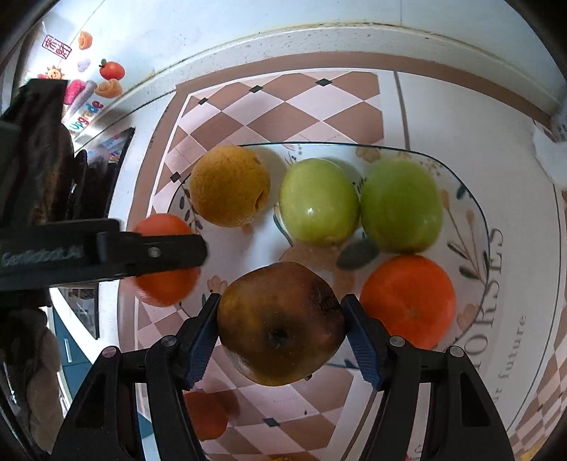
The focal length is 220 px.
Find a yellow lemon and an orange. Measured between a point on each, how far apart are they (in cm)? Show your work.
Yellow lemon: at (230, 184), depth ≈ 13.3 cm
Orange: at (407, 301), depth ≈ 9.6 cm
Offset across the image ≈ 11.8 cm
Depth offset = 13.3 - 9.6 = 3.7 cm
Total distance = sqrt(offset across the image^2 + depth offset^2) = sqrt(11.8^2 + 3.7^2) = 12.4 cm
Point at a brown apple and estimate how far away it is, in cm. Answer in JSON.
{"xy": [279, 323], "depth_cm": 7.9}
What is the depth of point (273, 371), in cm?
8.0
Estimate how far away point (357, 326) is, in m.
0.087
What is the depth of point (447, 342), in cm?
10.6
